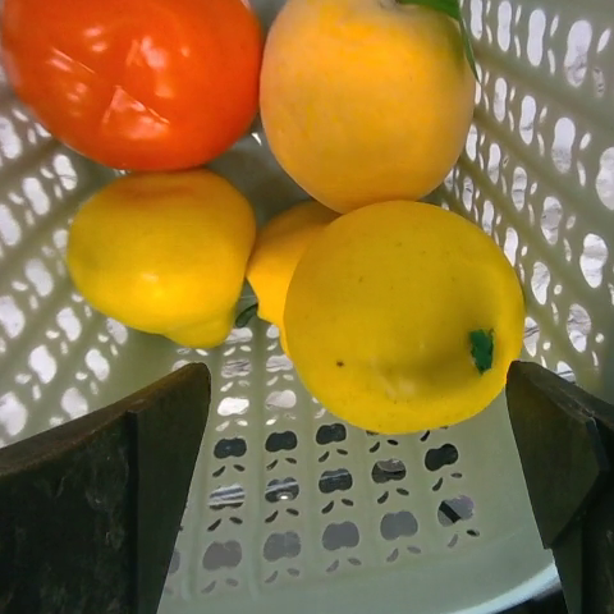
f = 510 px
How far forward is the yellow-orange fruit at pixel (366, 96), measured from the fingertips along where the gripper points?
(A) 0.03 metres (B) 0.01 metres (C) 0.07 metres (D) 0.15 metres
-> (C) 0.07 metres
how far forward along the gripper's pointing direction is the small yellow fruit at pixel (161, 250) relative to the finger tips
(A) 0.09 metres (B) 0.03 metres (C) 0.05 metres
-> (C) 0.05 metres
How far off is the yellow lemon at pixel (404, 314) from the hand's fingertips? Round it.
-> 0.02 metres
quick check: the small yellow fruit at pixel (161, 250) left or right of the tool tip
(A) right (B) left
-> (B) left
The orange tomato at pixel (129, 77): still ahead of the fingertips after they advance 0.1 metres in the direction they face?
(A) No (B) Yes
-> (A) No
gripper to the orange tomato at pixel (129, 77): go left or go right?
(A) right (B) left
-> (B) left
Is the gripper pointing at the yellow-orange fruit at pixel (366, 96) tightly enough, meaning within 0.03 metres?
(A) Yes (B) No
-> (B) No
